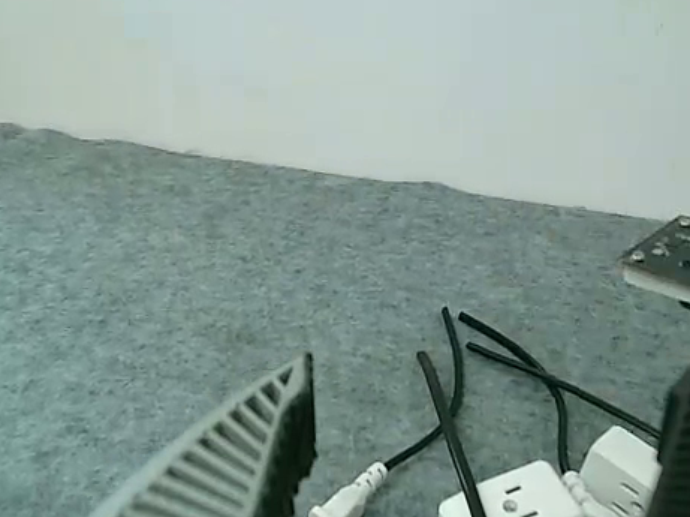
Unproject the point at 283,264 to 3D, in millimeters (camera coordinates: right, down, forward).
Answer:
(-42, 4, 462)

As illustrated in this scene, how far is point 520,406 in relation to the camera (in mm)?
354

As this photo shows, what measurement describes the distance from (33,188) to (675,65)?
47.3cm

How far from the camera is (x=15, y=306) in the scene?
43.7 cm

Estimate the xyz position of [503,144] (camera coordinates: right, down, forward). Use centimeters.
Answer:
(11.9, -8.6, 50.1)

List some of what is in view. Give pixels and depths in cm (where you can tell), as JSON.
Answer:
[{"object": "white wall", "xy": [388, 29], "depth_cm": 48.5}, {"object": "socket", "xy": [515, 514]}]

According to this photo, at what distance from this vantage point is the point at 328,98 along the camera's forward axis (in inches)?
21.05

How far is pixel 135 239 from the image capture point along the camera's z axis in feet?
1.60

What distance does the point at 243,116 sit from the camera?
0.58 m

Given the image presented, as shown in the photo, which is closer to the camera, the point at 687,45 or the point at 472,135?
the point at 687,45

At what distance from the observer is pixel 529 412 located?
0.35 meters

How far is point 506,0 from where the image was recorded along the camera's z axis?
44.5 centimetres

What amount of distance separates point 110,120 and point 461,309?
39.6 centimetres

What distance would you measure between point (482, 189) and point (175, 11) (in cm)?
27.9

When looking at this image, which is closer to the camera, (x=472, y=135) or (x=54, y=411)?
(x=54, y=411)

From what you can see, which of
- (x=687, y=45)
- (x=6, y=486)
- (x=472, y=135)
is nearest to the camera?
(x=6, y=486)

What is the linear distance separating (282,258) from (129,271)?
0.332 feet

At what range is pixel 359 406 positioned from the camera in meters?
0.36
